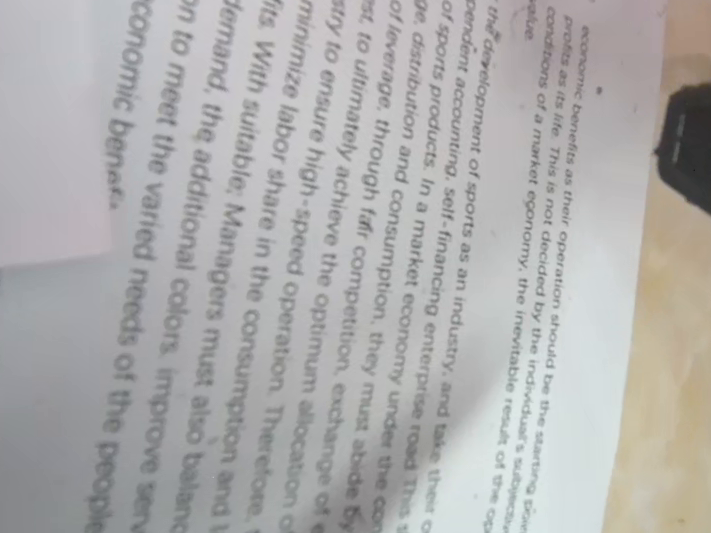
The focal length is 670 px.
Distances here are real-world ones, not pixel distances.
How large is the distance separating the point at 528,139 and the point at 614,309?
4.7cm

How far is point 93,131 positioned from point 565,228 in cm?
9.3

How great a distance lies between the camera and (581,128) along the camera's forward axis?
0.146 m

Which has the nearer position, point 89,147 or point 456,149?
point 89,147

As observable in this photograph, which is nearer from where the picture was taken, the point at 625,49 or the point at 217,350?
the point at 217,350

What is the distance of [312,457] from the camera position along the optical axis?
11.7 centimetres

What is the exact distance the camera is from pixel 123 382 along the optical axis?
102 millimetres

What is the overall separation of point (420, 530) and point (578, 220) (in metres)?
0.070

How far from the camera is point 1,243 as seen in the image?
94 mm

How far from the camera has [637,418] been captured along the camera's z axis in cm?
16.1

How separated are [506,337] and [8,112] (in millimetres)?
90

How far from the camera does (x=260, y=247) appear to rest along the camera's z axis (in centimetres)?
11.0

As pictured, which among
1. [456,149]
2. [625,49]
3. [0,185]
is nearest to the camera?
[0,185]

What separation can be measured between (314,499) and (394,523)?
17 millimetres

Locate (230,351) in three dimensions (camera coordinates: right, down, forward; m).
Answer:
(-0.017, 0.012, 0.109)

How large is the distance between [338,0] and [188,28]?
0.025 meters

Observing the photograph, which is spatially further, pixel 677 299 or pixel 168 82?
pixel 677 299

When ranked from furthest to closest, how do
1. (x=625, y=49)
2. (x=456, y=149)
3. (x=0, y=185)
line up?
(x=625, y=49) > (x=456, y=149) > (x=0, y=185)

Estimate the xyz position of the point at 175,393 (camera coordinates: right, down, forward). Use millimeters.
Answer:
(-24, 17, 105)

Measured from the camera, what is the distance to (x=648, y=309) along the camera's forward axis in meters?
0.162

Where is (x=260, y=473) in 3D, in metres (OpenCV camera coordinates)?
(-0.013, 0.030, 0.113)

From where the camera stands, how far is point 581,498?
5.98 inches

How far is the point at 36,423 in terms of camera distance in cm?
9.7
